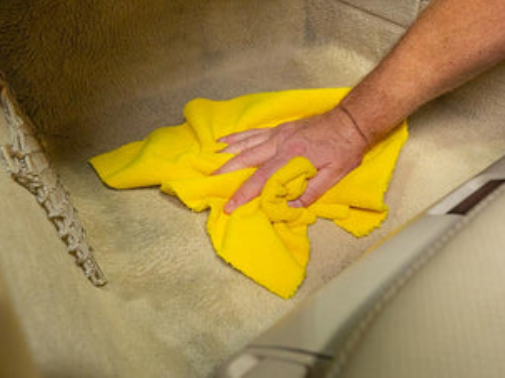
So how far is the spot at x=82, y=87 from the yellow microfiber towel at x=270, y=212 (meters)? around 0.322 m
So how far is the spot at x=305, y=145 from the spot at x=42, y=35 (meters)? around 0.349 m
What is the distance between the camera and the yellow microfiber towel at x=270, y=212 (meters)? around 0.811 m
